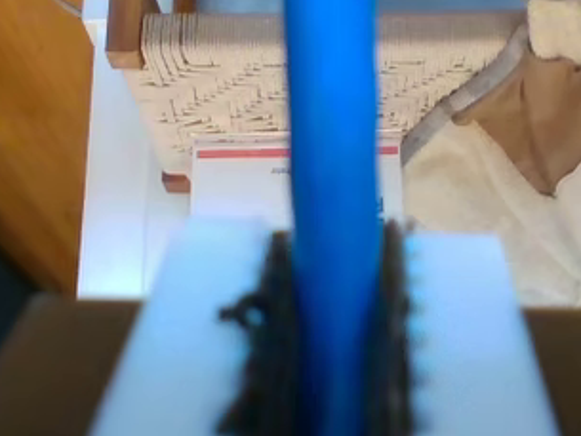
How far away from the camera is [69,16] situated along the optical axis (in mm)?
2175

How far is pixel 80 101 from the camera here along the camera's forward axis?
2.467m

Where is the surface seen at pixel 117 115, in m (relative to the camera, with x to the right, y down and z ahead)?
(-0.276, -0.164, 1.890)

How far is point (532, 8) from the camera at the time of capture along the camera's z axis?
5.268ft

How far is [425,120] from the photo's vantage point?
1.787 m

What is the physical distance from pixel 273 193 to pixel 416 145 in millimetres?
249

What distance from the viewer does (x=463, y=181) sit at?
70.78 inches

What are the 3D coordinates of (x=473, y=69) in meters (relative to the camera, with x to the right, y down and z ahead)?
(0.264, -0.215, 1.669)

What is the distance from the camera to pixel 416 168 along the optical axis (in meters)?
1.812

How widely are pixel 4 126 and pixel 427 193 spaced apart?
1139 millimetres

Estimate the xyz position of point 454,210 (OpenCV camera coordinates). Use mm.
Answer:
(256, -12, 1806)

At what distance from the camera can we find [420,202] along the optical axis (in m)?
1.818

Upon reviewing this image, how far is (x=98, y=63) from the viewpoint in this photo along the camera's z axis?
6.316ft

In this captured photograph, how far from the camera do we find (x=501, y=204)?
5.858 ft

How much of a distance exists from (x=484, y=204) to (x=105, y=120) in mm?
619
